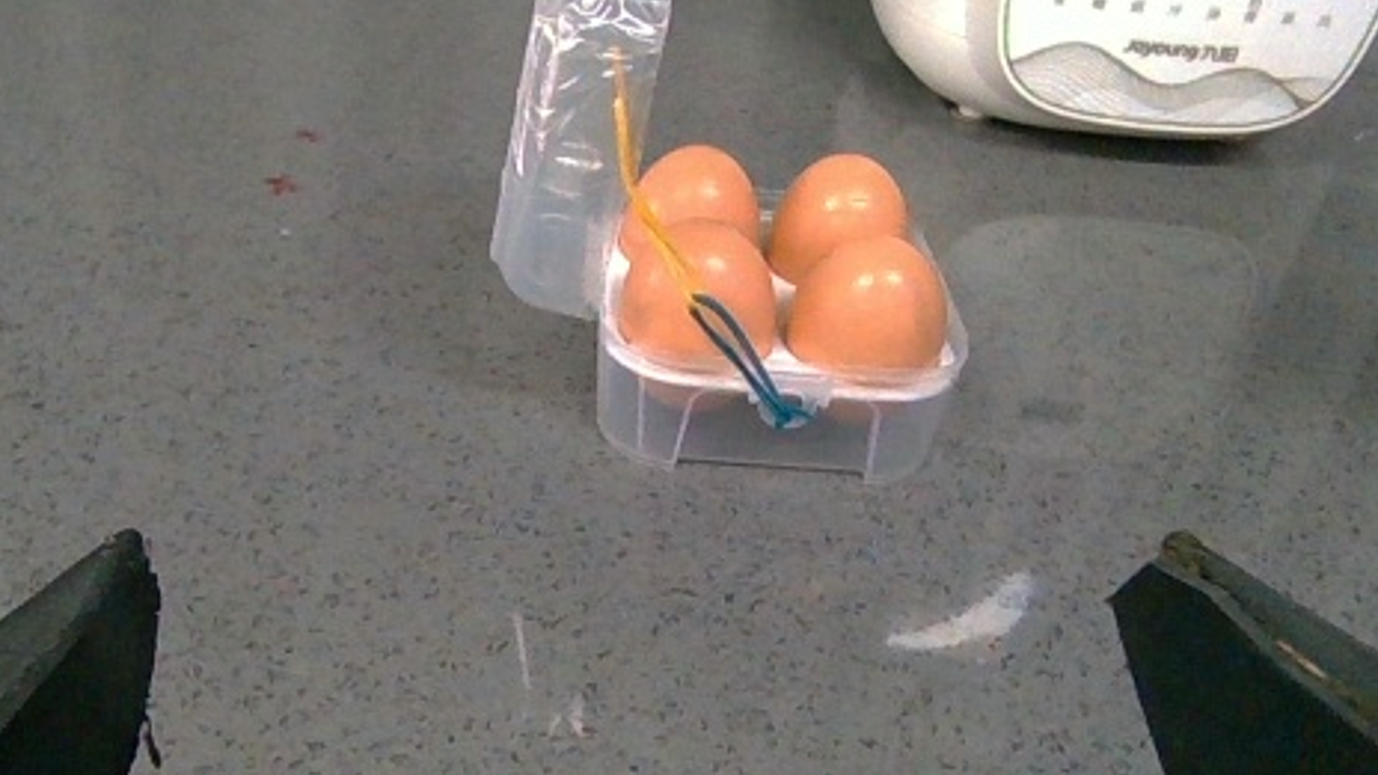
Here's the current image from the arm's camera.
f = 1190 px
1. Judging by the image, how wide do you think the egg at x=868, y=307 is (cm)? Just the number.
3.9
